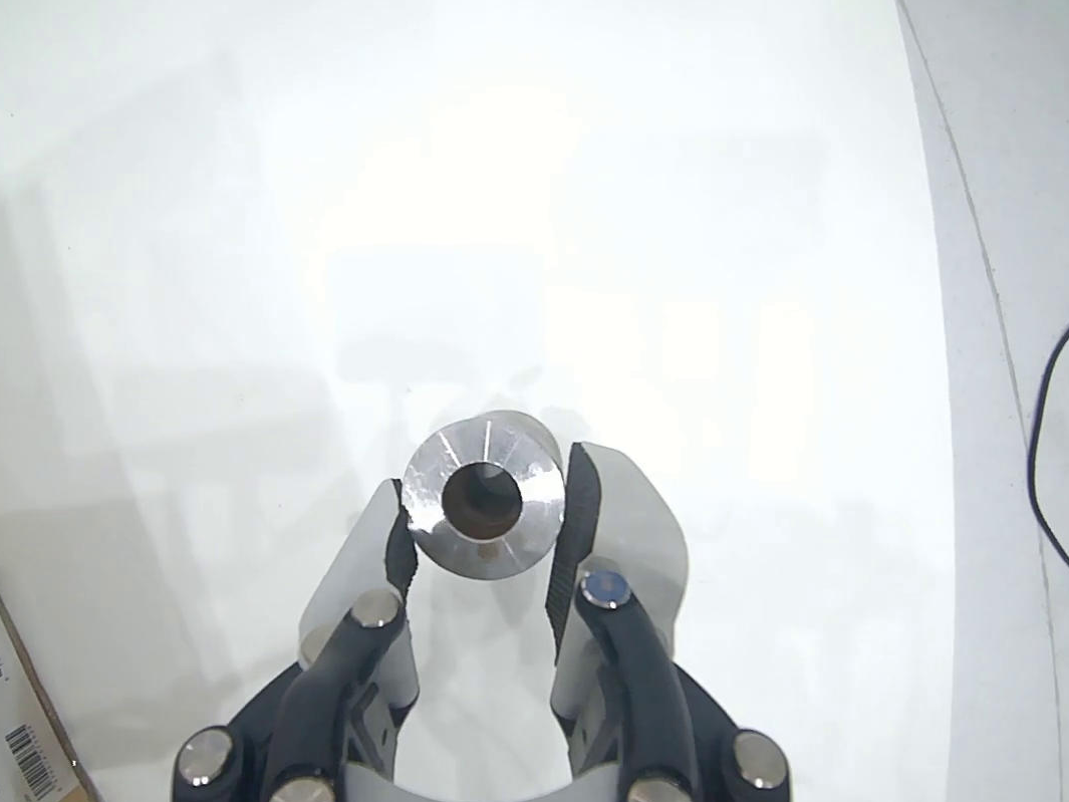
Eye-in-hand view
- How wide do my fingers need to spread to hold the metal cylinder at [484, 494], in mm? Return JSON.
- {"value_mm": 35}
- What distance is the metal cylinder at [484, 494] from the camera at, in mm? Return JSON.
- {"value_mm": 110}
